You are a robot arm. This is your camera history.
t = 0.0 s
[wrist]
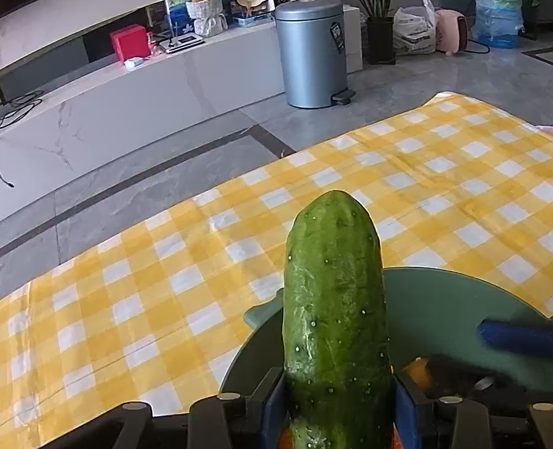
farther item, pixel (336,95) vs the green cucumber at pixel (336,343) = pixel (336,95)
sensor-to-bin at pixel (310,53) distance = 1.47 meters
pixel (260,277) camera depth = 0.38 meters
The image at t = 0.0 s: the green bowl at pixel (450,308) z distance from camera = 0.25 meters
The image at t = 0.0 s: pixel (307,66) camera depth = 1.51 meters
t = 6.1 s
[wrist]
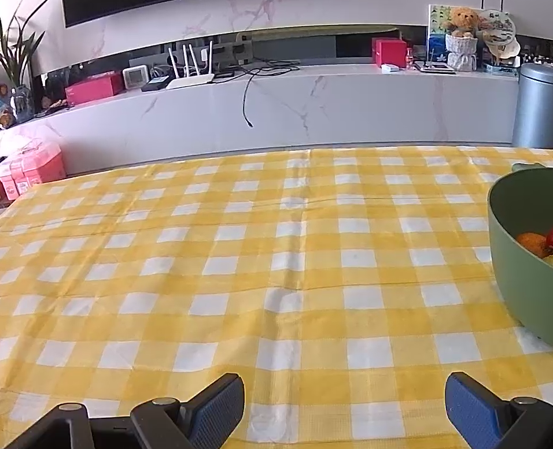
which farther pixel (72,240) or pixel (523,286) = pixel (72,240)
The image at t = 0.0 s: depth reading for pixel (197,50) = 1.50 meters
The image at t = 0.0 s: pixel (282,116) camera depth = 1.60 meters
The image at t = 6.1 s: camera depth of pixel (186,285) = 0.37 meters
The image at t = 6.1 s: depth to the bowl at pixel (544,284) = 0.22 meters
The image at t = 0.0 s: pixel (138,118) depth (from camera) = 1.53 meters
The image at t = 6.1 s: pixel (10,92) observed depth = 1.86 meters
